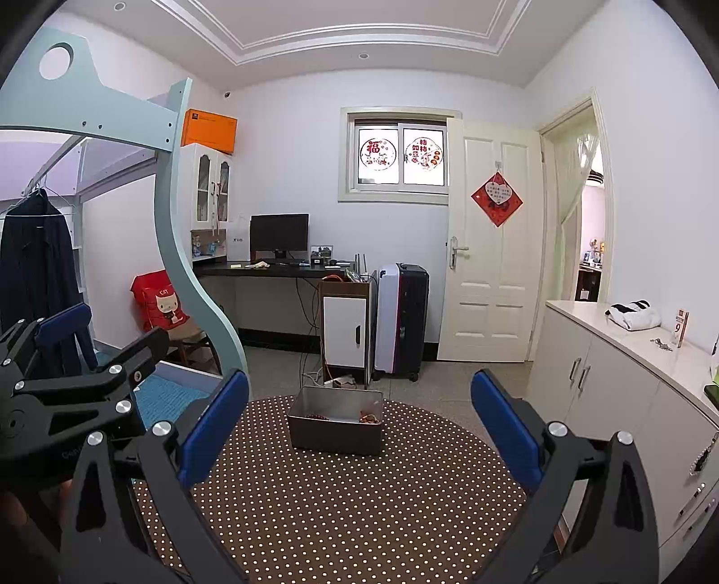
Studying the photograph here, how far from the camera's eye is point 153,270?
1678 millimetres

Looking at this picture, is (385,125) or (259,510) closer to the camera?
(259,510)

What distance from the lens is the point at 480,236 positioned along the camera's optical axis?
2005 mm

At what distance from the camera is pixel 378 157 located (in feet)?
7.323

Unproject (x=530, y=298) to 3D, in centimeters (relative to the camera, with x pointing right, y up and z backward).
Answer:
(144.8, -4.3, -203.1)

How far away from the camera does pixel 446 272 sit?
2.201 m

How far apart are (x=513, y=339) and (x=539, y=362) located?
3.581ft

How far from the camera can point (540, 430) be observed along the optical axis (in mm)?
71

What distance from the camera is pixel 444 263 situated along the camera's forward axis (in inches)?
86.24

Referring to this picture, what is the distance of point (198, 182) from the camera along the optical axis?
5.979 feet

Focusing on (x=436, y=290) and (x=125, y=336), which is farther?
(x=436, y=290)

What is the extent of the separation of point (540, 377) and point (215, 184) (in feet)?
8.795

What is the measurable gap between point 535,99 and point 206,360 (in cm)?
368.1

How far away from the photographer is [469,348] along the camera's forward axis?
2199mm

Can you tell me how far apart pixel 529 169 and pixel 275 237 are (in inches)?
87.35

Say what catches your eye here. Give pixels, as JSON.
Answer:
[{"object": "white cabinet", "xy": [629, 382]}]

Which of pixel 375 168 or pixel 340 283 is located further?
pixel 375 168

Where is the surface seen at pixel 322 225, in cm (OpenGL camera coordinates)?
(-30.7, 57.3, -226.4)
